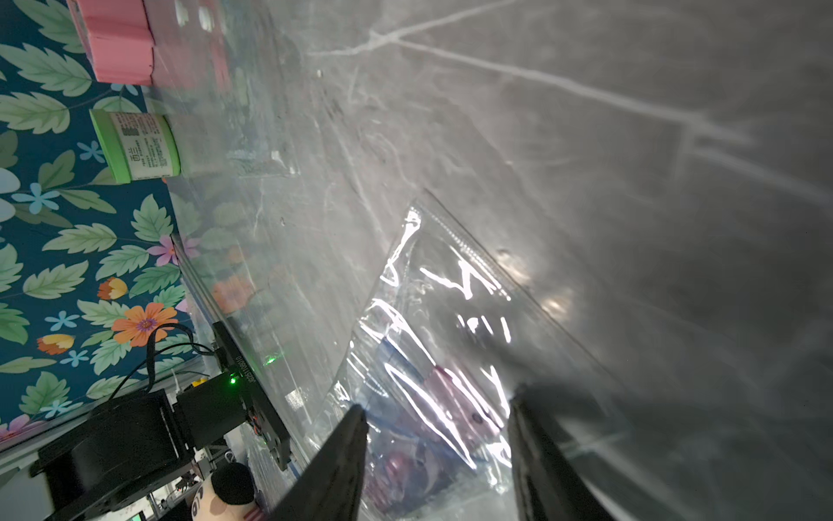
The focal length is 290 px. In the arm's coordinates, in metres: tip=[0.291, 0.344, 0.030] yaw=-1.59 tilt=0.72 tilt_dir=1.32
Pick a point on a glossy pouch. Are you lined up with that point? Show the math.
Glossy pouch: pixel (451, 316)
Where the gripper would land if lowered vertically: (466, 384)
Error right in the picture: about -0.007 m
Error up in the picture: about 0.025 m
Picture right, in the arm's axes = (cos(yaw), sin(yaw)) = (cos(-1.59), sin(-1.59)) = (-0.019, -1.000)
Picture up, in the arm's axes = (-sin(yaw), cos(yaw)) = (1.000, -0.019)
Move = error right * picture right + error up * picture up = -0.007 * (-0.019, -1.000) + 0.025 * (1.000, -0.019) = (0.025, 0.007) m
Goal = tip + move = (0.291, 0.344) + (0.025, 0.007) = (0.316, 0.351) m
Distance to move = sqrt(0.025^2 + 0.007^2) = 0.026 m
Lined up (within 0.02 m)? 0.026 >= 0.02, so no
